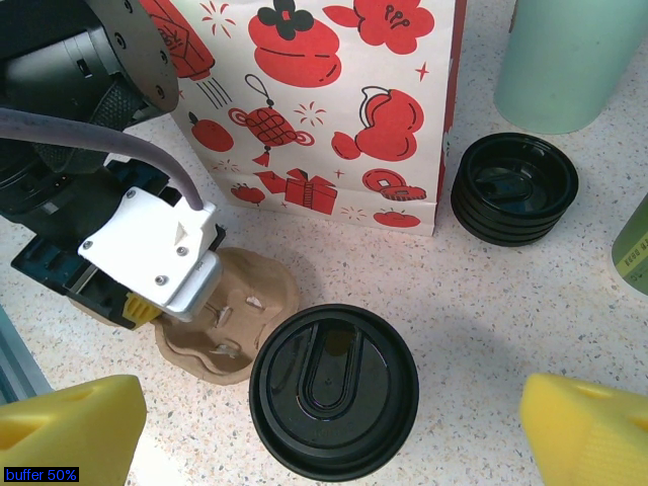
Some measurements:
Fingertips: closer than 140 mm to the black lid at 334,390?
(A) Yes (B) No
A

